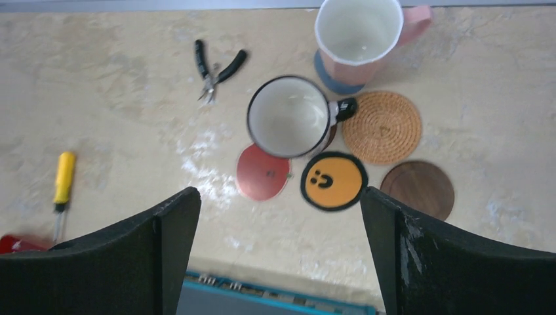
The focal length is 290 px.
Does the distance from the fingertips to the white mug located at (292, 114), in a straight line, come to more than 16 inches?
no
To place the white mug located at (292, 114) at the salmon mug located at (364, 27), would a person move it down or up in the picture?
up
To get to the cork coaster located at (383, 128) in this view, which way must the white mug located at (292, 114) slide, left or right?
right
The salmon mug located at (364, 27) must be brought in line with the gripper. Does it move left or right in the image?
left
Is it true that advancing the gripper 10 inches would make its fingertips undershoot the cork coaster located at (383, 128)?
no
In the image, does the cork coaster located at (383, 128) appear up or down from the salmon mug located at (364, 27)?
down
